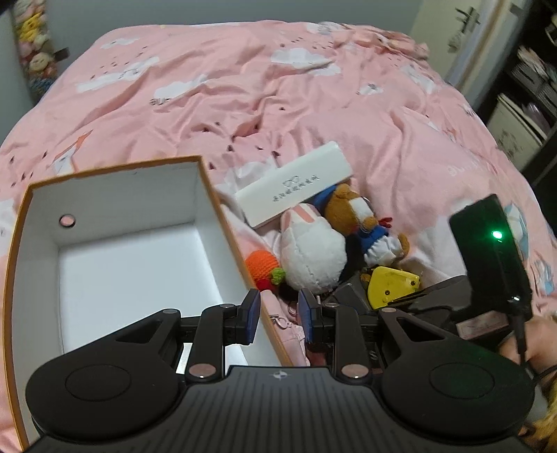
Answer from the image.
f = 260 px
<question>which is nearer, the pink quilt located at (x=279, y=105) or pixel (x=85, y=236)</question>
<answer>pixel (x=85, y=236)</answer>
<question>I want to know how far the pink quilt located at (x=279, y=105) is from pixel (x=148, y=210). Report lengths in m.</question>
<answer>0.29</answer>
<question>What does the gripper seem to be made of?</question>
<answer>It seems to be made of black plastic.</answer>
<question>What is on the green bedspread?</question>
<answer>The bedspread is pink, not green, and it has a pile of plush toys and a white box on it.</answer>
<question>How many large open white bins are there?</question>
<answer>Just one.</answer>
